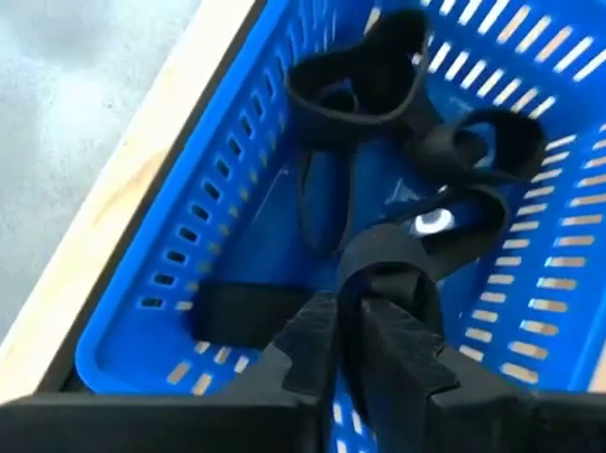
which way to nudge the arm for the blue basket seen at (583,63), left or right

right

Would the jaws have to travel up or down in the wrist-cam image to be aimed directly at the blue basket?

up

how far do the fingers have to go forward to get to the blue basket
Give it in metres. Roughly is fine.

0.04 m

